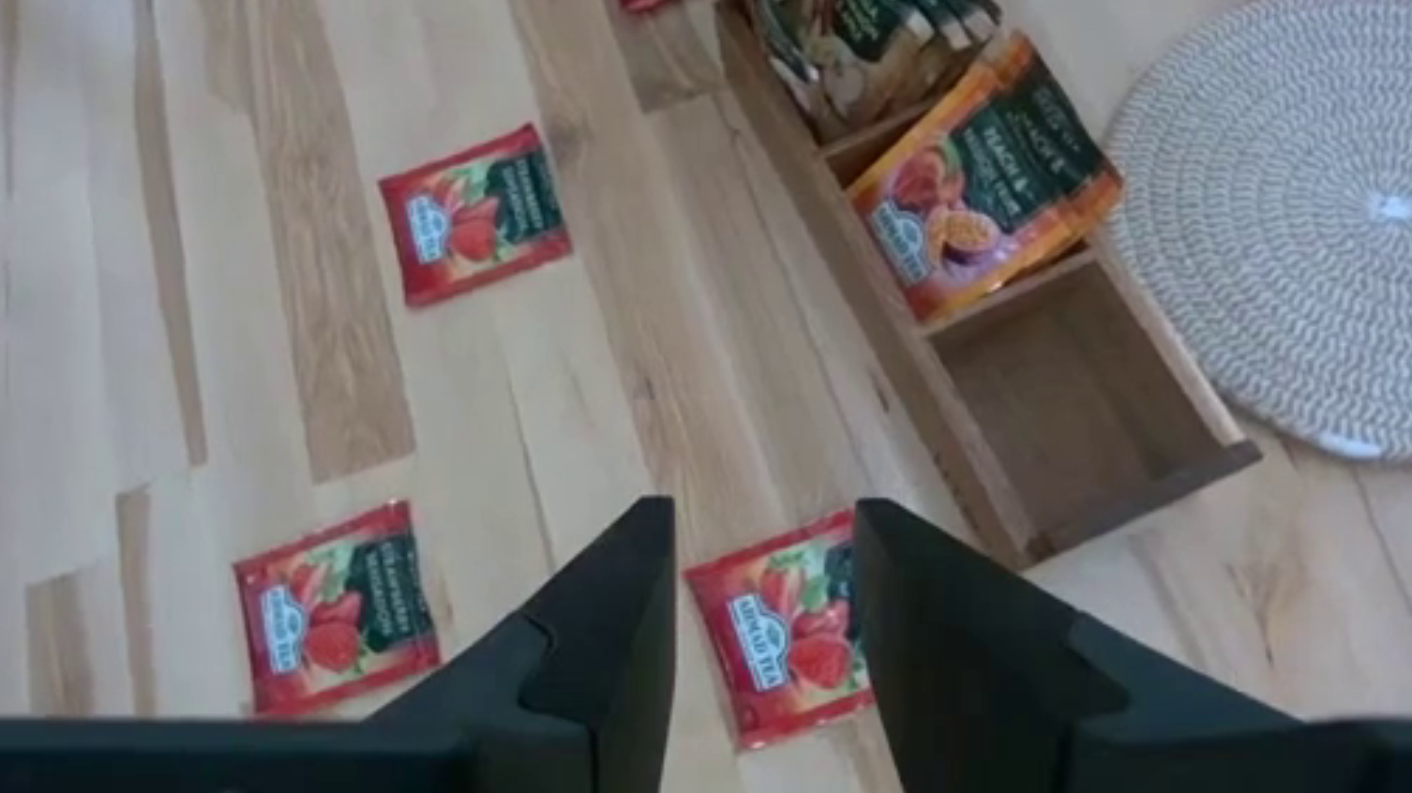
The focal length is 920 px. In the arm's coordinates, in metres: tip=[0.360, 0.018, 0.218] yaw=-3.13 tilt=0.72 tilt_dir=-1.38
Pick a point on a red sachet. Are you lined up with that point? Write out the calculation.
Red sachet: pixel (780, 625)
Spot straight below the gripper: (802, 640)
Error right in the image ≈ -0.007 m
Error up in the image ≈ 0.005 m
Image right, in the arm's axes = (cos(yaw), sin(yaw)) = (cos(-3.13), sin(-3.13)) = (-1.000, -0.012)
Image up, in the arm's axes = (-sin(yaw), cos(yaw)) = (0.012, -1.000)
Move = error right × image right + error up × image up = -0.007 × (-1.000, -0.012) + 0.005 × (0.012, -1.000) = (0.007, -0.005) m
Goal = tip + move = (0.360, 0.018) + (0.007, -0.005) = (0.367, 0.013) m
Distance to move = √(0.007² + (-0.005)²) = 0.009 m
Lined up (within 0.02 m)? 0.009 < 0.02, so yes
